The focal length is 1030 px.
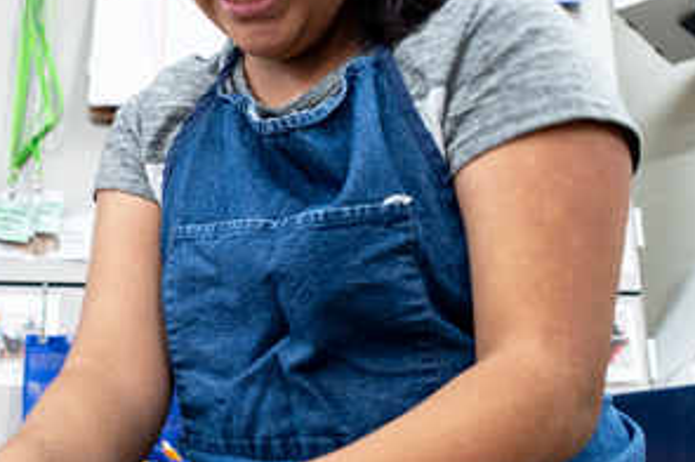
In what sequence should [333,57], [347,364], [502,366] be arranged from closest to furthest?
[502,366]
[347,364]
[333,57]

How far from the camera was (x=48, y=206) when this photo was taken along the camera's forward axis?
171 cm

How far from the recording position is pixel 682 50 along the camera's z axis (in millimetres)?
2257

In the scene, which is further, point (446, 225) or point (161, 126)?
point (161, 126)

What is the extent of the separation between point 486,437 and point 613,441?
0.21m

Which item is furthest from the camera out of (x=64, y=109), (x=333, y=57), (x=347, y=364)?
(x=64, y=109)

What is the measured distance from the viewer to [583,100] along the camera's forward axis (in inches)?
27.7

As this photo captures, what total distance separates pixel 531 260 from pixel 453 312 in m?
0.10

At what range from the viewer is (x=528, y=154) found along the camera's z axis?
0.70 meters

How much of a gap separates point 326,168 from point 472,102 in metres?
0.12

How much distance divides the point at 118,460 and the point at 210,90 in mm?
344

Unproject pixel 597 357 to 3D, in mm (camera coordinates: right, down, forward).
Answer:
(154, 78, 661)

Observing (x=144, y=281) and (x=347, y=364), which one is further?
(x=144, y=281)

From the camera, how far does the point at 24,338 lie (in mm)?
1638

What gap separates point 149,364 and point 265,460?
0.19m

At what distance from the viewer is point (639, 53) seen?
98.1 inches

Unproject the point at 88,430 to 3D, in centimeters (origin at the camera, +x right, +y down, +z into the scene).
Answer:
(-20, 15, 78)

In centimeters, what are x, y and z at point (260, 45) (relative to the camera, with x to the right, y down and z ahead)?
(-7, -15, 85)

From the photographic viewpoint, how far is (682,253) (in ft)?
7.67

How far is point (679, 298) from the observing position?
2.08m

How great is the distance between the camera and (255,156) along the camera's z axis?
840 millimetres

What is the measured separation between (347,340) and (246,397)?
0.29ft

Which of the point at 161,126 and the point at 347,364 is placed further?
the point at 161,126
